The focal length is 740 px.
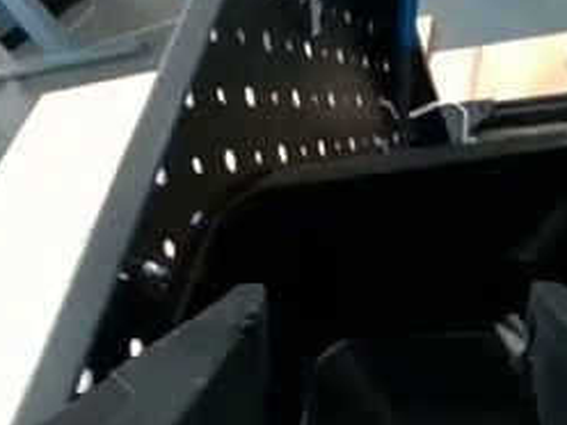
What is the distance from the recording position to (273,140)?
206 mm

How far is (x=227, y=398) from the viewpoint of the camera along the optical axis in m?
0.08

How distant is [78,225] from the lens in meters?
1.07

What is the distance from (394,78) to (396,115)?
1.8 centimetres

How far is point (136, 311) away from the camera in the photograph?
14.7 centimetres

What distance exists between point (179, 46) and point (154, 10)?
9.878 ft

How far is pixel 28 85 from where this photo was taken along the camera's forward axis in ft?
9.90

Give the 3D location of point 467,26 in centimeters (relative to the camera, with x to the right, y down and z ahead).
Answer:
(54.0, -54.6, 211.6)

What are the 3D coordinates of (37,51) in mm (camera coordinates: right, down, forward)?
(-1037, -687, 3208)

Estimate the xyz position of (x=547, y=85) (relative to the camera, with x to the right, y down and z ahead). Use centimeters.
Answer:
(25.6, -12.3, 69.5)

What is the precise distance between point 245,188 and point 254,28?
4.9 centimetres

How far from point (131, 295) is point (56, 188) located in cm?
106.8

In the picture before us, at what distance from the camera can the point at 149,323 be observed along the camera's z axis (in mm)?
150

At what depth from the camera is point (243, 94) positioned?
195 mm

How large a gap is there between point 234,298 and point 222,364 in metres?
0.02

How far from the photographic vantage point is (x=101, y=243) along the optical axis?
151mm

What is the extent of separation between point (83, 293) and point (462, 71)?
0.68 m

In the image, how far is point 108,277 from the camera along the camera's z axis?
0.14 metres
